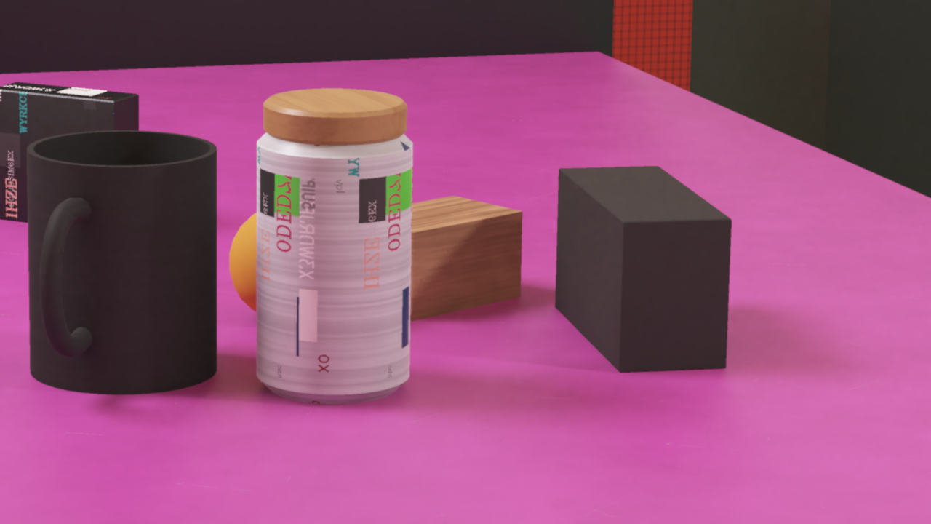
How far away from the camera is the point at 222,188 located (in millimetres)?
1859

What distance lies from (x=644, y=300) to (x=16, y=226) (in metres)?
0.451

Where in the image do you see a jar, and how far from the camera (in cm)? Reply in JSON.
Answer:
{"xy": [334, 245], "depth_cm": 137.5}

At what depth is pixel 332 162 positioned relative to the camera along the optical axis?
1.366m

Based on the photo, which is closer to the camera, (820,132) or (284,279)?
(284,279)

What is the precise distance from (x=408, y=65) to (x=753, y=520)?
1105mm

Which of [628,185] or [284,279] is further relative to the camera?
[628,185]

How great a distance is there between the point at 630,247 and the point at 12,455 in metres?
0.318

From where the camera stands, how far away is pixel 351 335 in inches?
54.57

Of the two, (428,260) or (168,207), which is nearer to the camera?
(168,207)

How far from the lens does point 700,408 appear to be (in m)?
1.402

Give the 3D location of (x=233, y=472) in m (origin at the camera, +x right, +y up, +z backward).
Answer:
(-0.099, -0.089, -1.293)

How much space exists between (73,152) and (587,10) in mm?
972

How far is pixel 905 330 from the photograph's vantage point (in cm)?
155.1

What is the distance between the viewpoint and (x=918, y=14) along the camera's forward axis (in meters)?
3.747

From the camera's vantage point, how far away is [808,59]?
12.382 ft

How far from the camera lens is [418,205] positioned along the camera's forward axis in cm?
160.2

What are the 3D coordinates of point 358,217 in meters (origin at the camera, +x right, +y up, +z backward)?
(-0.048, 0.020, -1.374)
